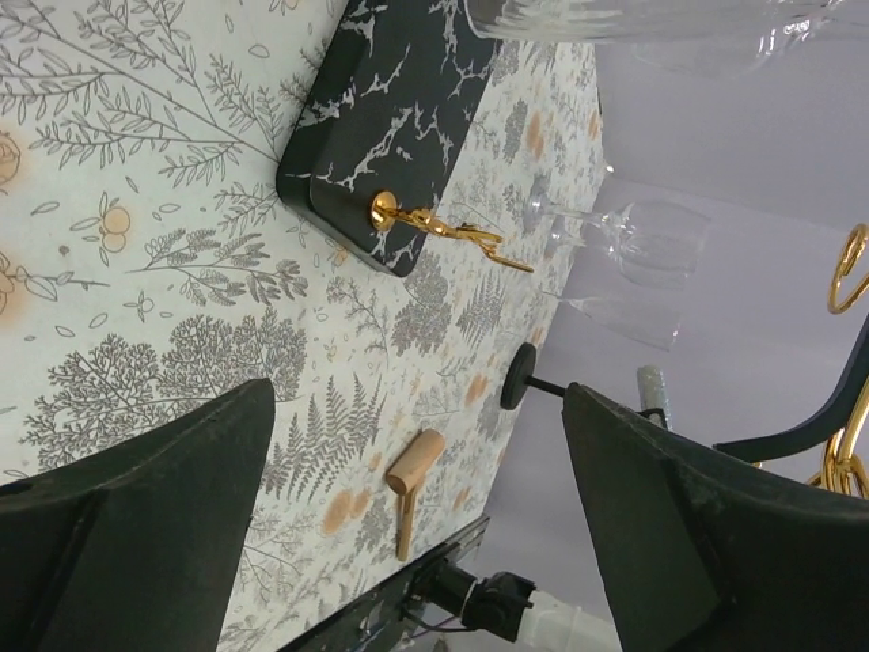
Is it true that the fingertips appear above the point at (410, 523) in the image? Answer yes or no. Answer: yes
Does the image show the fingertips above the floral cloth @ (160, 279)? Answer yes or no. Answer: no
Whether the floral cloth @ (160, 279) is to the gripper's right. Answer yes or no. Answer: no
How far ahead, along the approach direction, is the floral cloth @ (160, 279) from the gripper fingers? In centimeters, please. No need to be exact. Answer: approx. 7 centimeters
